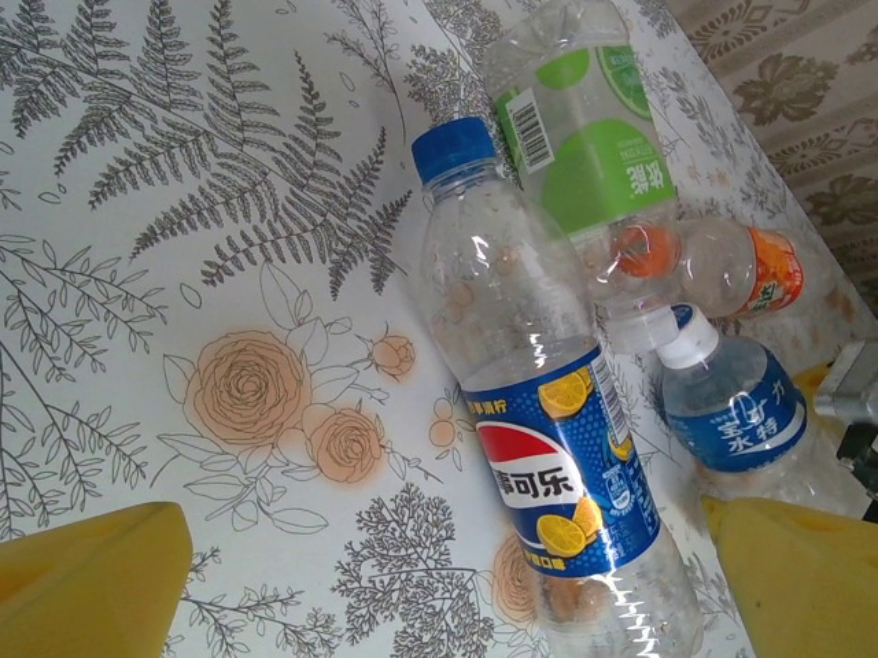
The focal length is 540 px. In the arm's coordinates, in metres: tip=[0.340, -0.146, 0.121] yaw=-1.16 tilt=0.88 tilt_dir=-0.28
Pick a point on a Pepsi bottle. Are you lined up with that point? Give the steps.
Pepsi bottle: pixel (549, 453)
Spot straight below the gripper: (258, 482)
Offset right in the image ≈ 0.084 m
Offset up in the image ≈ 0.008 m
Image right, in the arm's axes = (cos(yaw), sin(yaw)) = (cos(-1.16), sin(-1.16)) = (0.399, -0.917)
Image up, in the arm's axes = (-sin(yaw), cos(yaw)) = (0.917, 0.399)
Move = offset right × image right + offset up × image up = 0.084 × (0.399, -0.917) + 0.008 × (0.917, 0.399) = (0.041, -0.074) m
Goal = tip + move = (0.340, -0.146) + (0.041, -0.074) = (0.381, -0.220) m
Length of the move = √(0.041² + (-0.074)²) = 0.085 m
Lined up (within 0.02 m)? 0.085 ≥ 0.02, so no
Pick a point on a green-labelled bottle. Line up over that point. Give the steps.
Green-labelled bottle: pixel (576, 124)
Spot straight below the gripper: (258, 482)
Offset right in the image ≈ 0.111 m
Offset up in the image ≈ 0.144 m
Image right, in the arm's axes = (cos(yaw), sin(yaw)) = (cos(-1.16), sin(-1.16)) = (0.399, -0.917)
Image up, in the arm's axes = (-sin(yaw), cos(yaw)) = (0.917, 0.399)
Move = offset right × image right + offset up × image up = 0.111 × (0.399, -0.917) + 0.144 × (0.917, 0.399) = (0.176, -0.044) m
Goal = tip + move = (0.340, -0.146) + (0.176, -0.044) = (0.516, -0.190) m
Length of the move = √(0.176² + (-0.044)²) = 0.181 m
Lined up to begin with (within 0.02 m)? 0.181 ≥ 0.02, so no
